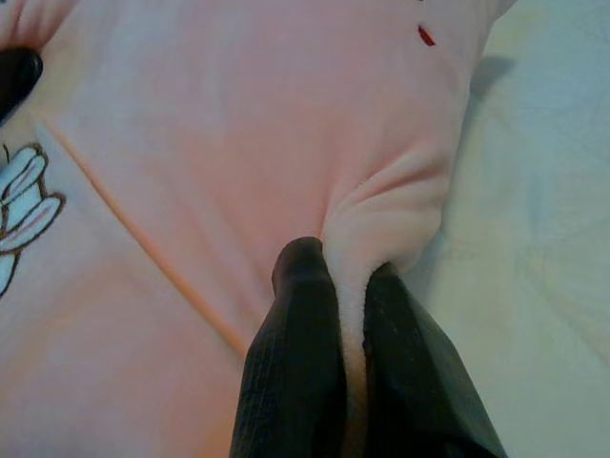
From where the picture was taken, pixel (371, 14) is about 14 centimetres away.
The depth of pixel (94, 247) is 12 centimetres.
Out of pixel (538, 52) and pixel (546, 300), the one further from the camera is pixel (538, 52).
From the viewpoint of this photo, pixel (518, 197) is 24 centimetres away.
Measured from the camera, pixel (375, 348) is 6 centimetres away.
The photo places pixel (506, 103) at a depth of 29 centimetres.
The distance separating pixel (371, 14) and pixel (375, 348) is roughly 13 centimetres.
